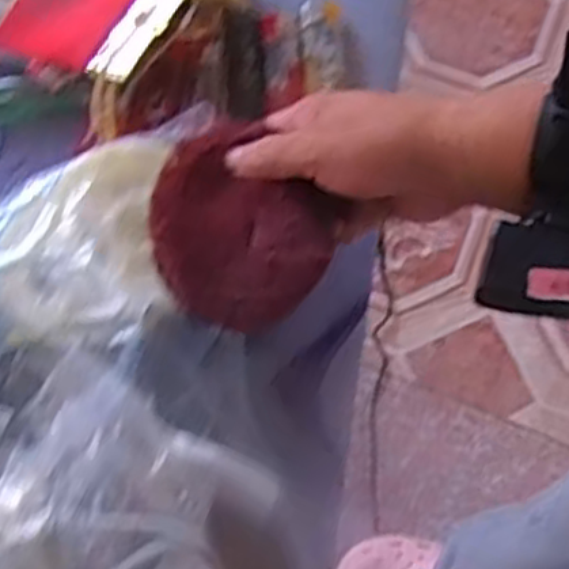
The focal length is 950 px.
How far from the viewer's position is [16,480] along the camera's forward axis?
40.0 centimetres

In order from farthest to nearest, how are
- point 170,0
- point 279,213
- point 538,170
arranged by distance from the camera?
point 170,0 → point 279,213 → point 538,170

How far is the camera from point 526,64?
1.289 metres

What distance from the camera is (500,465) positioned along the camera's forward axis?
1160mm

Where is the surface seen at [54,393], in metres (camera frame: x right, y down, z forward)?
(-0.100, 0.047, 0.408)

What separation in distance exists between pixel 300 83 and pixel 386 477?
2.435 ft

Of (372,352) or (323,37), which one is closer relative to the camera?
(323,37)

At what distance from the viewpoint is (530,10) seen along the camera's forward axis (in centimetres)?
135.6

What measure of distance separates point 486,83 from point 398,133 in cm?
98.1

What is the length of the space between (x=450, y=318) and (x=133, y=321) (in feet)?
2.817

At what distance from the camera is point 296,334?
19.14 inches

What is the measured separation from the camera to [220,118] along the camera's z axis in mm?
455

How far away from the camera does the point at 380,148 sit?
386 millimetres

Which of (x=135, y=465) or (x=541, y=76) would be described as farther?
(x=541, y=76)

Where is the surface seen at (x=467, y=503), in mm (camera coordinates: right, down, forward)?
(218, 261, 1144)

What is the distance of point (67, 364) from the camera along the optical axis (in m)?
0.409

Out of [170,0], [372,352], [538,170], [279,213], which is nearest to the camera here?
[538,170]

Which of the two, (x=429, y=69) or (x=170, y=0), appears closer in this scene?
(x=170, y=0)

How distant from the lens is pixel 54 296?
1.376ft

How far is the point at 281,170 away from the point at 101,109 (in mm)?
121

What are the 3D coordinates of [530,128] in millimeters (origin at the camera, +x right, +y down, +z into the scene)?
(95, -60, 368)

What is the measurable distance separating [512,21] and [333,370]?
1.012 m

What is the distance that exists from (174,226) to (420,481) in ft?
2.633
